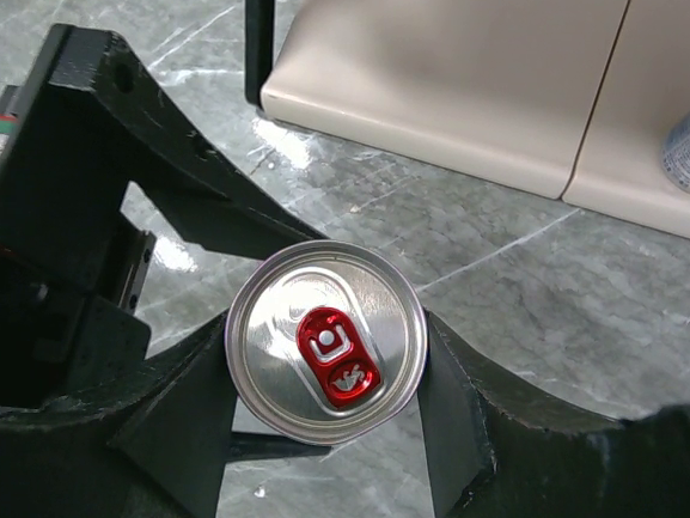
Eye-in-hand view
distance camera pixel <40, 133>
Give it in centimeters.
11.7 centimeters

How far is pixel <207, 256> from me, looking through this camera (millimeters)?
372 millimeters

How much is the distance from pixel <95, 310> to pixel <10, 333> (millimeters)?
24 millimeters

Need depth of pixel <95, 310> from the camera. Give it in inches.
5.9 inches

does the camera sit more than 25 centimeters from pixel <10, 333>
Nope

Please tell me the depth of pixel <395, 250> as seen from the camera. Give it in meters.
0.345 meters

